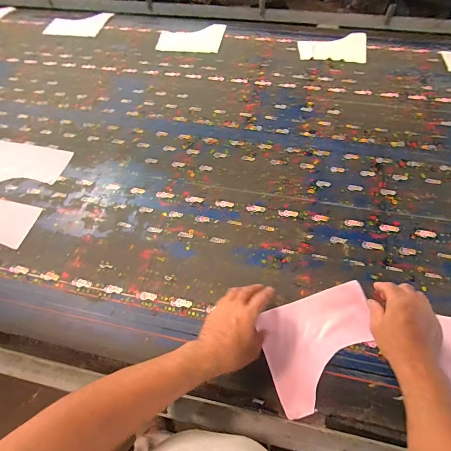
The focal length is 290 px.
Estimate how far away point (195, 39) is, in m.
1.073
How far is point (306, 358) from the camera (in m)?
0.541
